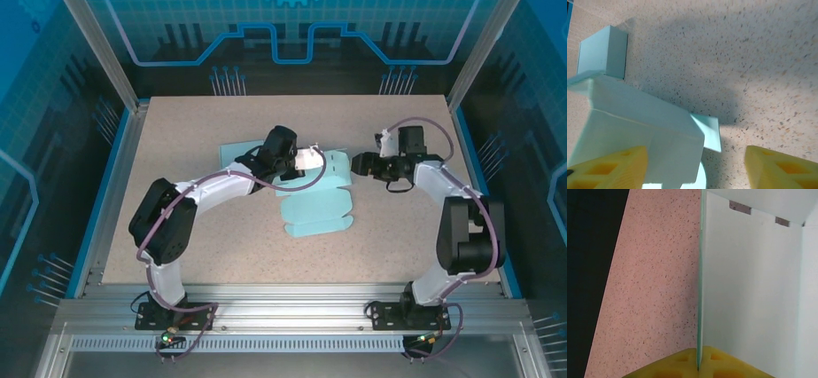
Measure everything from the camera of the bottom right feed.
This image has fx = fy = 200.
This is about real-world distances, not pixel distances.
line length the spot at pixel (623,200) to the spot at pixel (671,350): 339 mm.
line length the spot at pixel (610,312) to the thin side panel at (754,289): 337 mm.
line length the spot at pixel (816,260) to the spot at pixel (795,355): 78 mm.
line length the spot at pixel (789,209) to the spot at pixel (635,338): 292 mm.
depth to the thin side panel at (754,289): 143 mm.
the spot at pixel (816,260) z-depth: 159 mm.
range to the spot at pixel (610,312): 404 mm.
